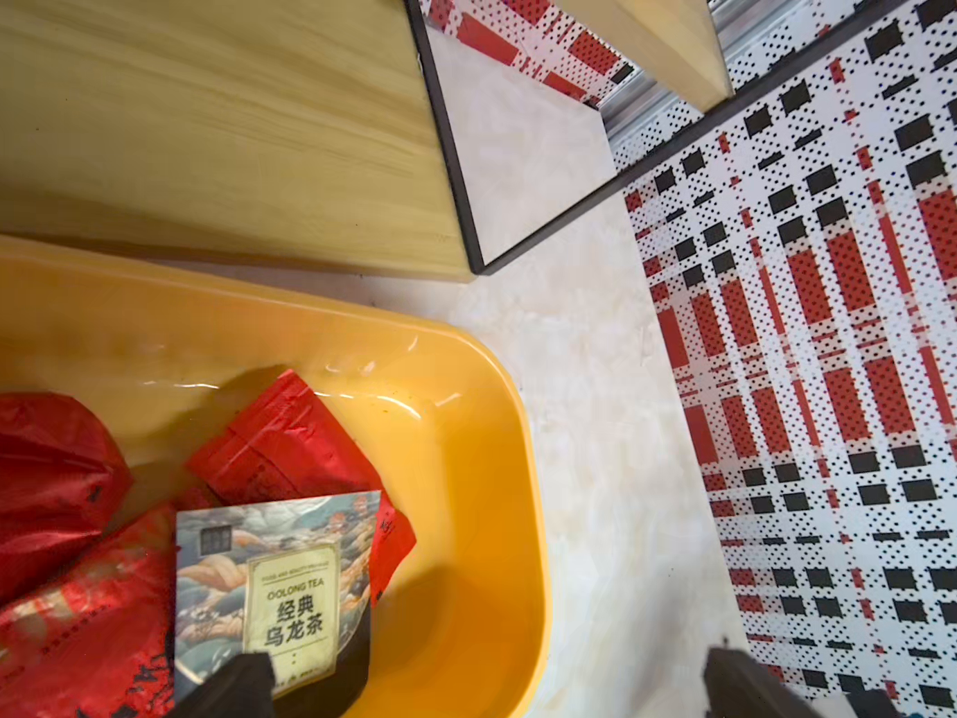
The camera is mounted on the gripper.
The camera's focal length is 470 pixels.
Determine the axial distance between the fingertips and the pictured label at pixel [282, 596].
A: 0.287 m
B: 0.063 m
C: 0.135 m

B

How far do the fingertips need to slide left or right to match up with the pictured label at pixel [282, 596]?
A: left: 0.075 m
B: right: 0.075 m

A

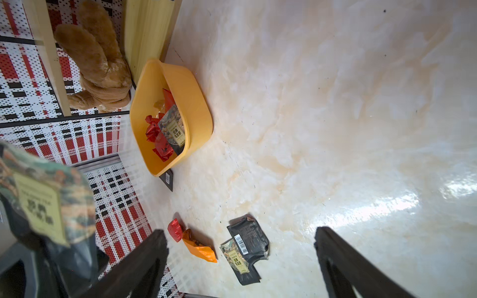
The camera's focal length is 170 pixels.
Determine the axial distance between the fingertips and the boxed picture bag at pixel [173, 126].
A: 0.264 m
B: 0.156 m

A

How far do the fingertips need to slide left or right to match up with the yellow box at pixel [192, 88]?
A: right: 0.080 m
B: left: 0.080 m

B

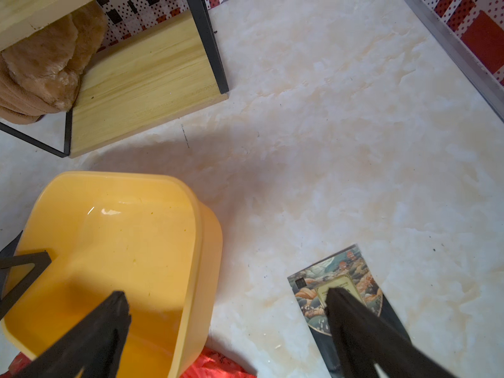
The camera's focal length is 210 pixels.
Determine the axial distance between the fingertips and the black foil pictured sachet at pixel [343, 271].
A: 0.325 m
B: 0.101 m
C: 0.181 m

B

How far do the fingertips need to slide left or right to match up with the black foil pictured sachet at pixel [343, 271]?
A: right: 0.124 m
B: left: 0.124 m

A

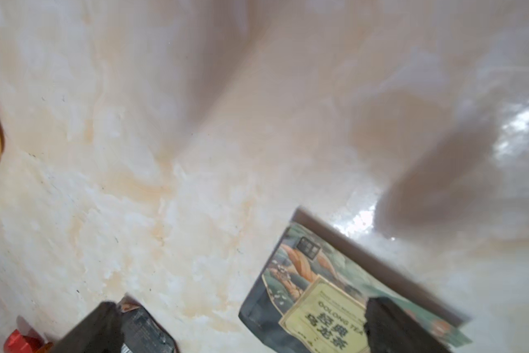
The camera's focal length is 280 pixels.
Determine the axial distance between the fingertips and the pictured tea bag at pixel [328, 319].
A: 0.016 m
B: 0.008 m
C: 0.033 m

C

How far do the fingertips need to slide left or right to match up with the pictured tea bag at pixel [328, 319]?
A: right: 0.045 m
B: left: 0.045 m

A

